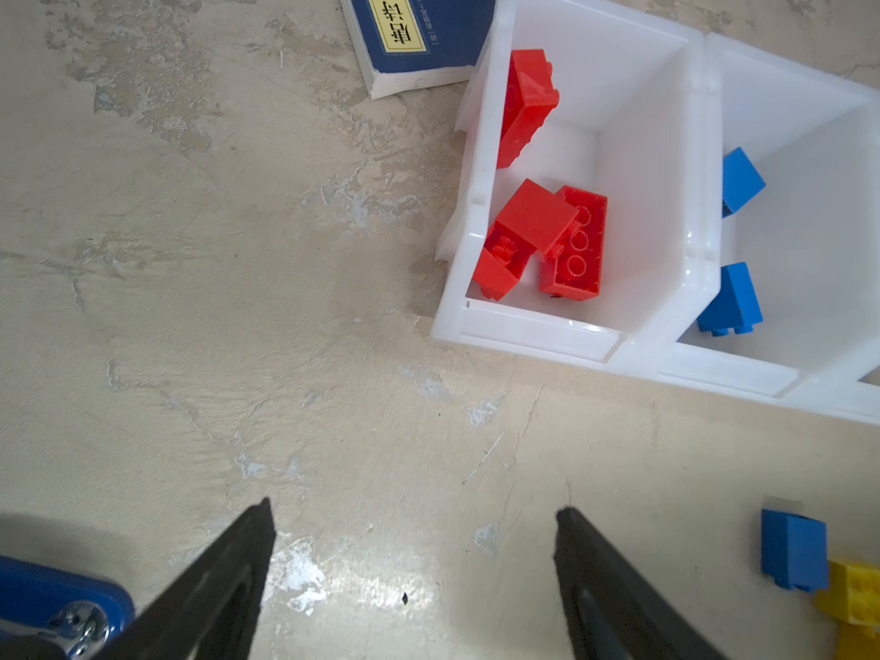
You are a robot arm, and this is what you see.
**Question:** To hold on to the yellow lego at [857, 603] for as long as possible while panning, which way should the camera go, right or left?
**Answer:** right

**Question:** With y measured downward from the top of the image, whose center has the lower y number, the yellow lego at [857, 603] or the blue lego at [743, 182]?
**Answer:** the blue lego

